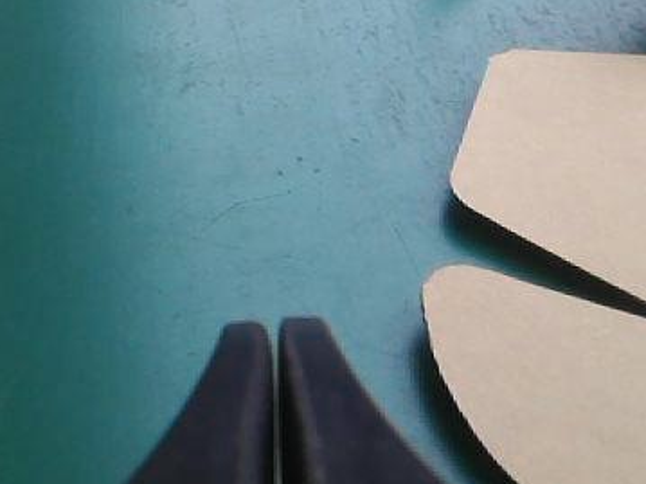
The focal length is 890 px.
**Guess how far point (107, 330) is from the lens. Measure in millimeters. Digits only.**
338

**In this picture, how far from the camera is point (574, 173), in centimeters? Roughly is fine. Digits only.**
41

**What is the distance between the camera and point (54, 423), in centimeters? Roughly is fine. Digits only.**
31

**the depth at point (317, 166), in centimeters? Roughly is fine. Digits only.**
41

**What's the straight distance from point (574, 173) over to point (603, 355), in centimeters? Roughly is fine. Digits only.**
10

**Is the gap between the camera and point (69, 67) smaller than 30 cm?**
No.

